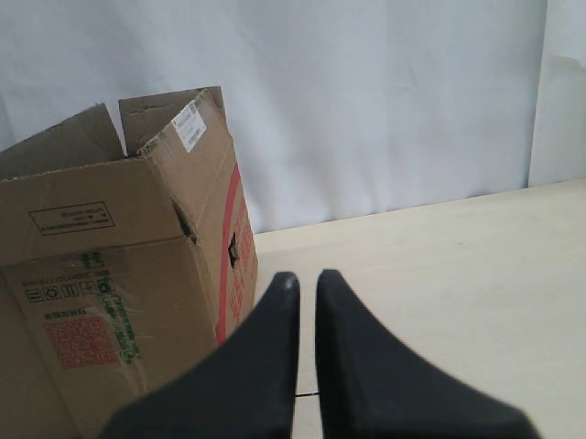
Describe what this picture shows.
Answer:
An open cardboard box stands on the left of a pale tabletop in front of a white backdrop, with dark, blurred gripper fingers at the bottom.
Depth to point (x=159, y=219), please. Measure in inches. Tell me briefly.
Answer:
I'd estimate 12.4 in.
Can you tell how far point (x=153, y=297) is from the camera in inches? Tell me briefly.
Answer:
I'd say 13.6 in.
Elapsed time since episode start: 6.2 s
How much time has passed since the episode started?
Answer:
6.2 s have passed since the episode started.
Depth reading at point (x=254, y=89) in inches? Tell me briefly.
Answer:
I'd say 26.3 in.
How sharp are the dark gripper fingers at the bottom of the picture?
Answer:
Blurry and out of focus
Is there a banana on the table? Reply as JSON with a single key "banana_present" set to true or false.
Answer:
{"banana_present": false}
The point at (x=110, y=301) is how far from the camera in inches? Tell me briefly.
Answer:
Looks like 13.6 in.
